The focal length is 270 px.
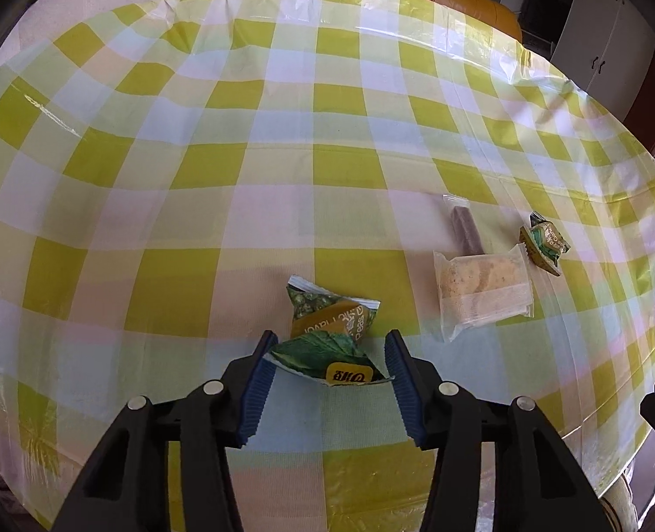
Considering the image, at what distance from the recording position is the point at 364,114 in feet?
0.80

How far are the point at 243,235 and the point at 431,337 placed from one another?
4.96 inches

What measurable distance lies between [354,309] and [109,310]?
0.15 m

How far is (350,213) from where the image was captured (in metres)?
0.18

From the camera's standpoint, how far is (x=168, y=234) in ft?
0.51

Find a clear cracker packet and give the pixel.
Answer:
(483, 286)

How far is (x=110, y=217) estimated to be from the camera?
15.1 centimetres

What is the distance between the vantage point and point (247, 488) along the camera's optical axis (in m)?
0.09

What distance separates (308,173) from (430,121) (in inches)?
6.82

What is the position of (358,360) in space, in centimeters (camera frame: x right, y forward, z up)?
(1.2, 9.9, -3.7)

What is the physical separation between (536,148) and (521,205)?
0.15 m

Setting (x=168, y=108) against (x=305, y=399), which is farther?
(x=168, y=108)

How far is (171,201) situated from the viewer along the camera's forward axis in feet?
0.55

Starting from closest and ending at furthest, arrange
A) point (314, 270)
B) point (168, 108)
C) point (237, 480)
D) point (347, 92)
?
point (237, 480)
point (314, 270)
point (168, 108)
point (347, 92)

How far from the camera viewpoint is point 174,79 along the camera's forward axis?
205 mm

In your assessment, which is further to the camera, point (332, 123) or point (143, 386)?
point (332, 123)

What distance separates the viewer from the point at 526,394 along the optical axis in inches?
4.71

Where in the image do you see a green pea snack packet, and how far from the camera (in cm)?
(331, 330), 10.6 cm

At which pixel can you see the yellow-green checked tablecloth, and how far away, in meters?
(287, 112), 0.233 meters

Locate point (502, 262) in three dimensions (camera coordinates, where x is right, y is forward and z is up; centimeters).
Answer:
(10.9, 14.1, 0.3)
